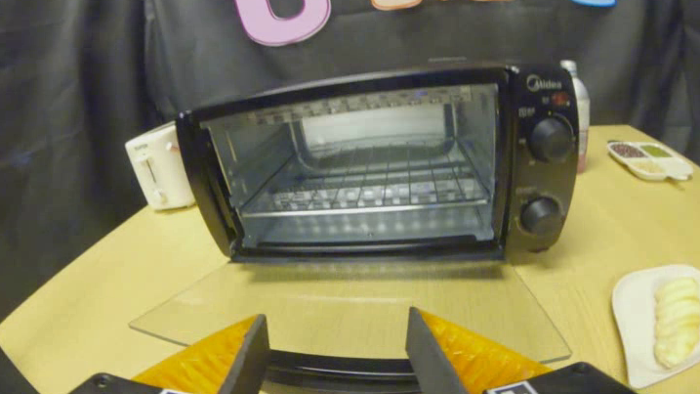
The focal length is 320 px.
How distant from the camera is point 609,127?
0.58 meters

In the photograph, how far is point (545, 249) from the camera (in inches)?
11.17

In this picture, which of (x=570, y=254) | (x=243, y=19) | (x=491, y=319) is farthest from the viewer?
(x=243, y=19)

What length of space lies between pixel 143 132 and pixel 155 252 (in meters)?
0.64

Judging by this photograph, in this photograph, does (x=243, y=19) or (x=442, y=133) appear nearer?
(x=442, y=133)

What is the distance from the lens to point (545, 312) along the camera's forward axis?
0.22m

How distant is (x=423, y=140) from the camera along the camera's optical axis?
1.555 ft

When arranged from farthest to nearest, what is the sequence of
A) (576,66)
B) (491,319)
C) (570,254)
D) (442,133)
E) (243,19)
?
(243,19)
(576,66)
(442,133)
(570,254)
(491,319)

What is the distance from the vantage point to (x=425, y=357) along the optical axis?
112 millimetres

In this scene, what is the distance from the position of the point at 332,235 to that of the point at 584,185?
375 millimetres

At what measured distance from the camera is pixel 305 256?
1.040 feet

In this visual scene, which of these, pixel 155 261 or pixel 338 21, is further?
pixel 338 21

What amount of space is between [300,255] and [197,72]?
0.78 metres

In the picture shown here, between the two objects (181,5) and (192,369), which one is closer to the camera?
(192,369)

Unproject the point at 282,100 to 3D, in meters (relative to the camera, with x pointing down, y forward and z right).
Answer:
(-0.086, 0.234, -0.052)

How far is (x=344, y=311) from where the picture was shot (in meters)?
0.27

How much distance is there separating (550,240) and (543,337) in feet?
0.35

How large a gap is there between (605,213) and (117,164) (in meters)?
1.10

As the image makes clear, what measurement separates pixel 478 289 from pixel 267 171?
0.890 feet

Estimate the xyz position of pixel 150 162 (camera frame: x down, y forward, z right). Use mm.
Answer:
(-70, 498, -361)

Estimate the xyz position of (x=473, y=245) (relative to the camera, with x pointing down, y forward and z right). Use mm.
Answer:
(52, 278, 115)

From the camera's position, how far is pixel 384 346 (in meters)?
0.23

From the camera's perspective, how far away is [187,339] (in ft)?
0.81
